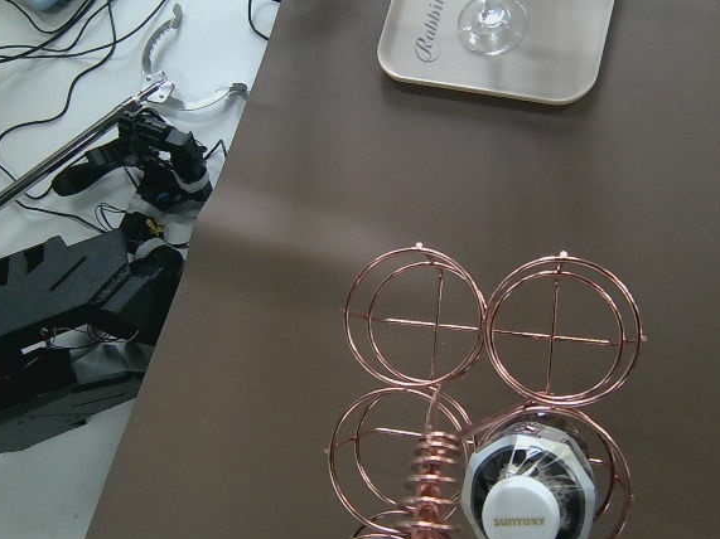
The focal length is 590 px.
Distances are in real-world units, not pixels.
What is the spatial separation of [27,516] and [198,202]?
450 mm

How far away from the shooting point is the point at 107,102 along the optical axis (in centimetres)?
83.0

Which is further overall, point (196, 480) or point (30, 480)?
point (30, 480)

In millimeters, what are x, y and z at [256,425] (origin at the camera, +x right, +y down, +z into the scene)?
(-102, 153, 575)

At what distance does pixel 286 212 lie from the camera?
2.016 ft

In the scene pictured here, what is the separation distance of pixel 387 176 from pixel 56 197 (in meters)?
0.50

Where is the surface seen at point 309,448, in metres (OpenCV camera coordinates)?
(-0.048, 0.172, 0.558)

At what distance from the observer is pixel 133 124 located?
664 millimetres

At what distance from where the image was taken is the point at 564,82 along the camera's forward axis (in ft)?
1.87

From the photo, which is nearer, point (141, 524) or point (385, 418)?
point (385, 418)

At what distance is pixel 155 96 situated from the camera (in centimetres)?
78.6

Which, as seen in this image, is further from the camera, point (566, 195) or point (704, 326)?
point (566, 195)

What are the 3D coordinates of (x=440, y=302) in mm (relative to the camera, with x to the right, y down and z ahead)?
(76, 32, 552)

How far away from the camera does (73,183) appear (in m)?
0.78

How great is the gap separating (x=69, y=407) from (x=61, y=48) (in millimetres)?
543

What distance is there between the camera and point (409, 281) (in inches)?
22.39

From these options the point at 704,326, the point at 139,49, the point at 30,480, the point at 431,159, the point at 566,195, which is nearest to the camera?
the point at 704,326

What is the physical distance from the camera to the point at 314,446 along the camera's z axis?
1.829ft

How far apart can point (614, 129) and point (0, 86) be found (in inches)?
33.59

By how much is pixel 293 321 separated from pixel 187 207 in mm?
267

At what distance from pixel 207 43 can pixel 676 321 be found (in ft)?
2.19

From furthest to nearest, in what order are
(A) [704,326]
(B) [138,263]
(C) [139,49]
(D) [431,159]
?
(C) [139,49]
(B) [138,263]
(D) [431,159]
(A) [704,326]

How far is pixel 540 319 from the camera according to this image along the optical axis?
532 mm
